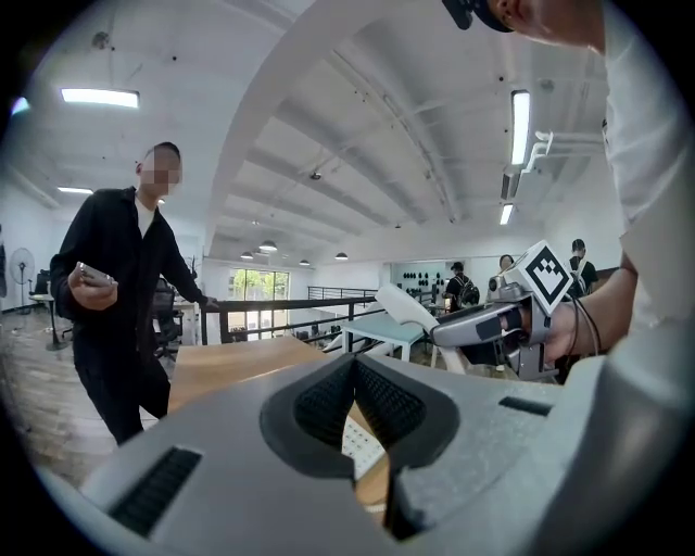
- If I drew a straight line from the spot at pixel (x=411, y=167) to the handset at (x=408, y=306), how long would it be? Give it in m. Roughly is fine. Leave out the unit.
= 3.72
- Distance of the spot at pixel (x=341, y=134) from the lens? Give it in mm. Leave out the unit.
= 2211
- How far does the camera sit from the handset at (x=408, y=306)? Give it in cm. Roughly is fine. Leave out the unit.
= 20
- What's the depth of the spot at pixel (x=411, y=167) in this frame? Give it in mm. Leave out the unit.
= 2898
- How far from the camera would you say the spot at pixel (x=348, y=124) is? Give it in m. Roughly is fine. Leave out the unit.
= 2.00
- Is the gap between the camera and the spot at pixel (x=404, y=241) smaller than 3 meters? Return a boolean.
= False
